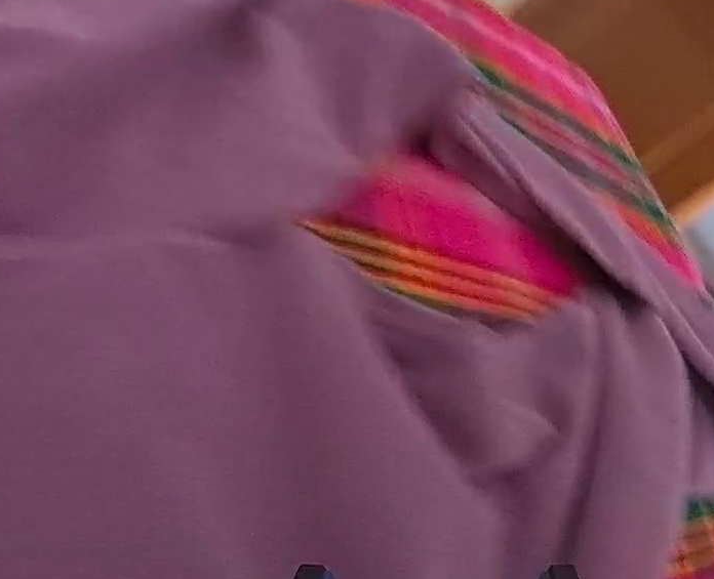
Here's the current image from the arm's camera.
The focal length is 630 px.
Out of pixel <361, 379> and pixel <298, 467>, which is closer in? pixel <298, 467>
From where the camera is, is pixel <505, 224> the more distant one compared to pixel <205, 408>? yes
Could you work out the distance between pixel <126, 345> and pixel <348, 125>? 15 cm
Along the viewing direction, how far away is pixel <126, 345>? 17 cm
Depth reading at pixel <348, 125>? 28 cm
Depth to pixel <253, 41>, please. 26 cm
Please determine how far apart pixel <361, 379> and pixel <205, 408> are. 6 cm
